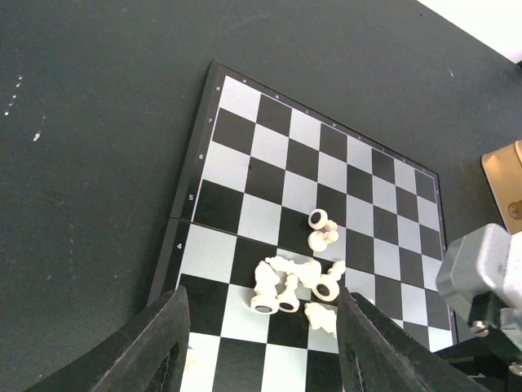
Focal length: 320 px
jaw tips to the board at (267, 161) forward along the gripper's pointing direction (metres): 0.166
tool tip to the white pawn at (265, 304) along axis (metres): 0.075
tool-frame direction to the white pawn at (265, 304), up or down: down
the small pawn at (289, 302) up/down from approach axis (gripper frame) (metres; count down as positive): 0.076
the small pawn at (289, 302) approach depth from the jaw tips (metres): 0.082
